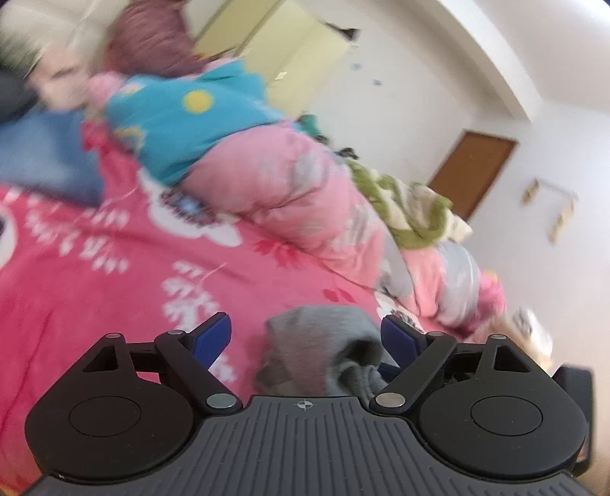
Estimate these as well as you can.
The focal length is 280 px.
From where this photo was taken, how far away is the surface at column 470, row 97? About 2.50 meters.
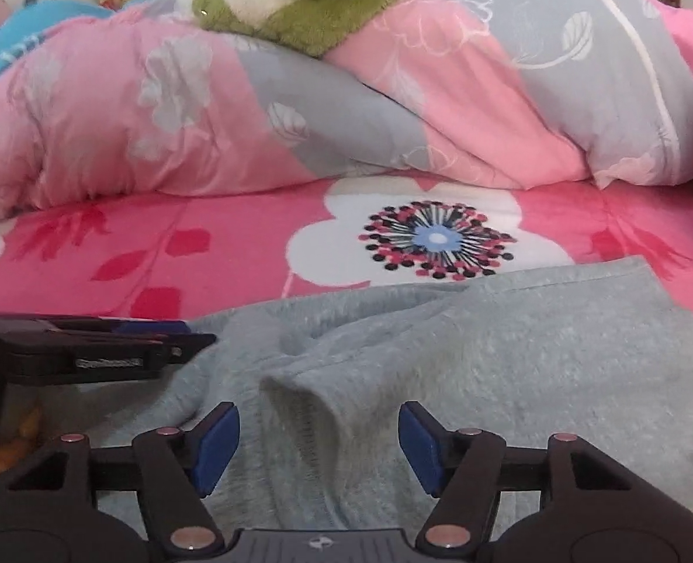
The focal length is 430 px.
From where this photo was taken, how far away is the surface at column 267, row 210? About 0.43 meters.
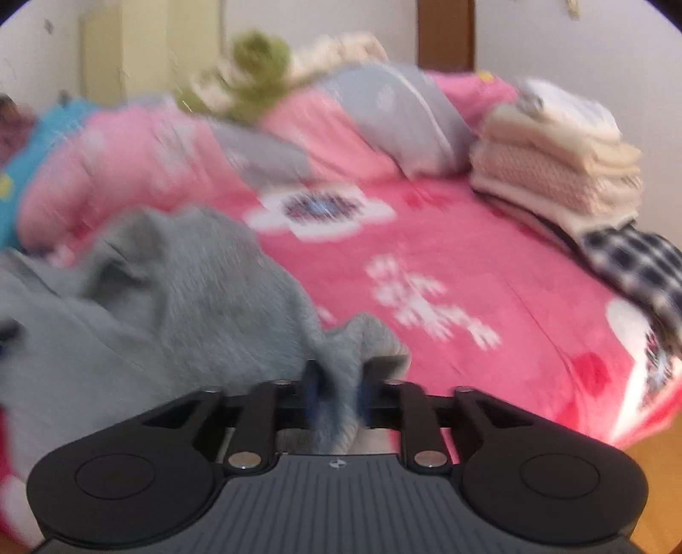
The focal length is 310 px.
From where this photo was taken, how far away is the surface at column 369, row 202? About 0.55 meters.
